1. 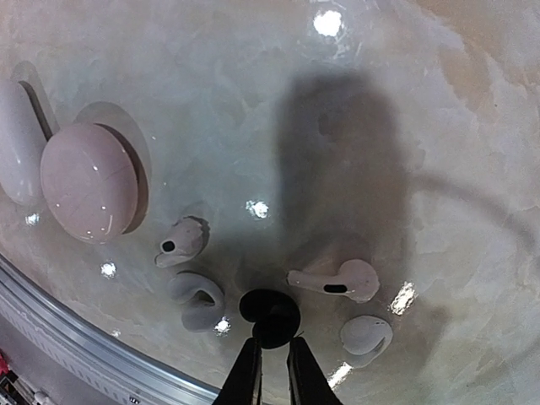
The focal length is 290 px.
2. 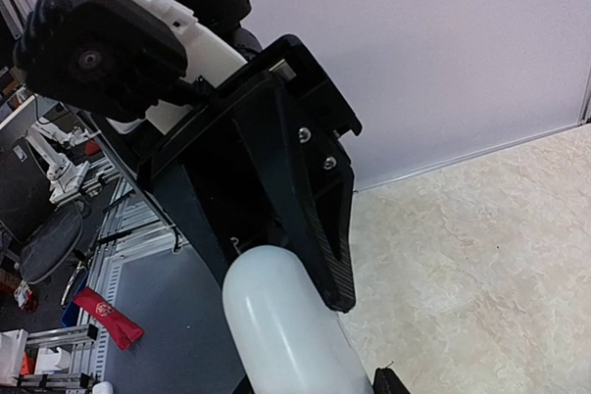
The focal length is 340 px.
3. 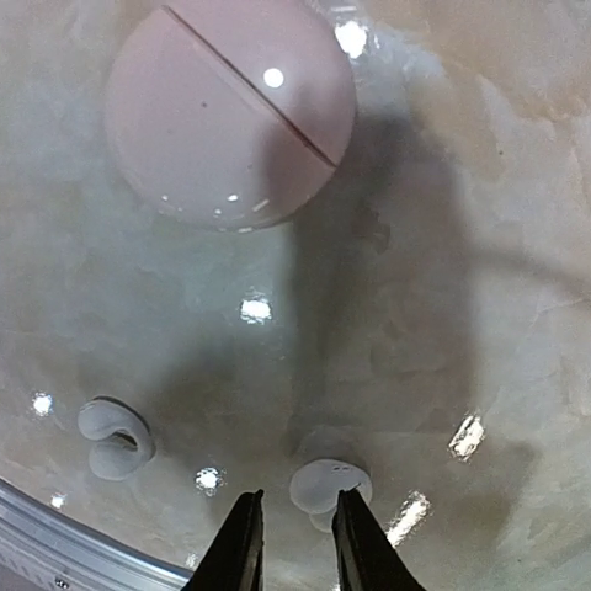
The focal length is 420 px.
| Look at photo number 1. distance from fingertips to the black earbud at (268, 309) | 18 mm. |
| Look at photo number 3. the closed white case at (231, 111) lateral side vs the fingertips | Left. |
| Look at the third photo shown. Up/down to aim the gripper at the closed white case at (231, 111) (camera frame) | Up. |
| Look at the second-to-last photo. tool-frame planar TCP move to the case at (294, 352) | Left: 6 mm; up: 27 mm. |
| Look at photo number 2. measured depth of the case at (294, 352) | 73 mm. |
